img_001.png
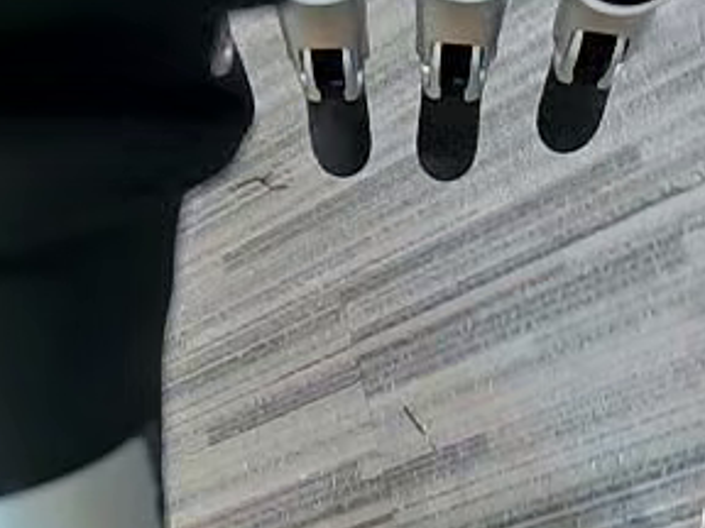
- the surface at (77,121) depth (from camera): 5.4 cm.
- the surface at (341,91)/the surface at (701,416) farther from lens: The surface at (701,416).
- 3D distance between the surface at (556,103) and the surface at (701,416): 52.0 cm.
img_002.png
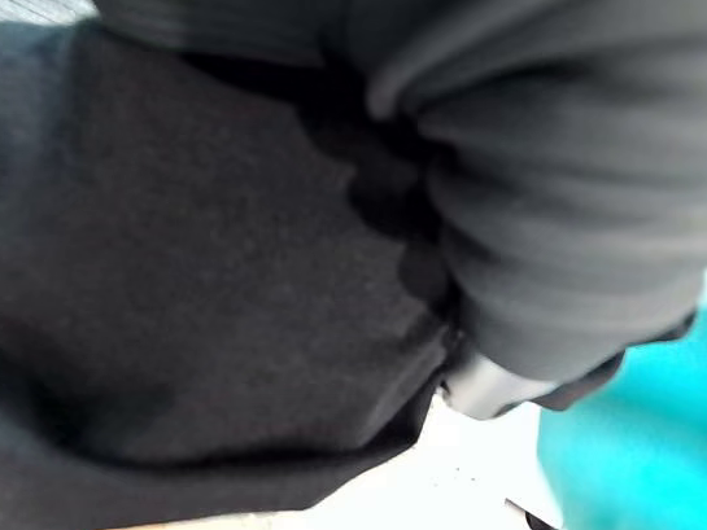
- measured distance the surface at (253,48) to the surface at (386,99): 3.3 cm.
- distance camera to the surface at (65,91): 9.3 cm.
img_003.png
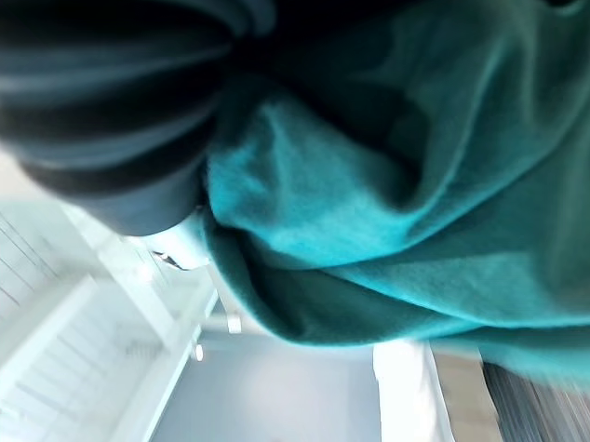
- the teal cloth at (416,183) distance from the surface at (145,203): 7.5 cm.
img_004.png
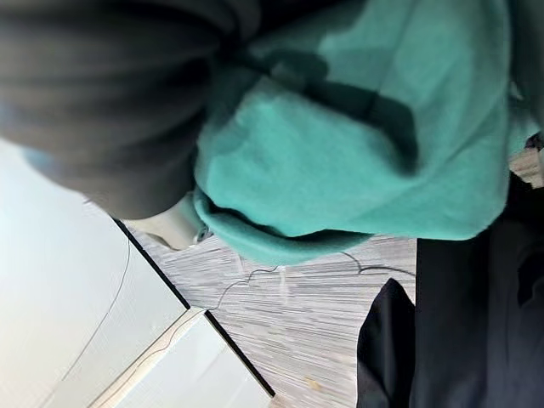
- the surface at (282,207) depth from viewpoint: 9.7 cm.
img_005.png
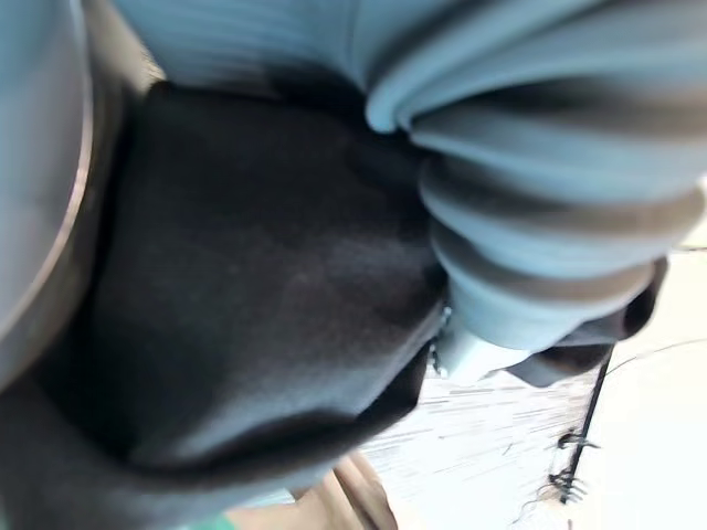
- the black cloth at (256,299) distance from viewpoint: 8.9 cm.
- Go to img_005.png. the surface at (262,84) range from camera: 8.6 cm.
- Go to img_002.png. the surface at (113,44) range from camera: 9.0 cm.
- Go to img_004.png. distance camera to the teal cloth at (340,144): 7.9 cm.
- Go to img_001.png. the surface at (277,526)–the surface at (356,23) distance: 69.1 cm.
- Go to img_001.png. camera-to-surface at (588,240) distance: 68.1 cm.
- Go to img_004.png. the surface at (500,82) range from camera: 7.2 cm.
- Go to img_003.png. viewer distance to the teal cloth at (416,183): 7.1 cm.
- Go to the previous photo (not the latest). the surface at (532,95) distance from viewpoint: 11.6 cm.
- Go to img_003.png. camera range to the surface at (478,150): 6.7 cm.
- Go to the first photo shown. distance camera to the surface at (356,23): 15.9 cm.
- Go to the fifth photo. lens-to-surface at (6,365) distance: 8.8 cm.
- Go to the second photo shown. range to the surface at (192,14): 8.1 cm.
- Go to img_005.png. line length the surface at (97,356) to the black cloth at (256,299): 5.2 cm.
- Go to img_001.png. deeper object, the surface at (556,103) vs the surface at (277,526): The surface at (277,526).
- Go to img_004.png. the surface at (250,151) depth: 9.1 cm.
